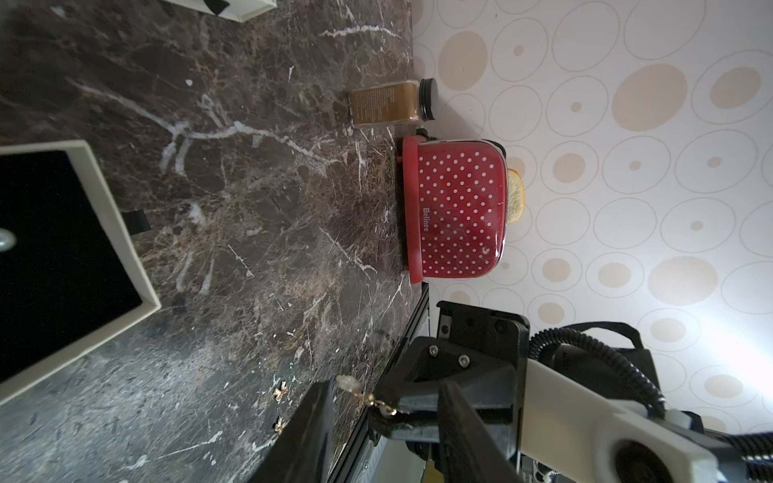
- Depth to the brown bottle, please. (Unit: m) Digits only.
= 0.317
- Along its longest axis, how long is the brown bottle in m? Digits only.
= 0.106
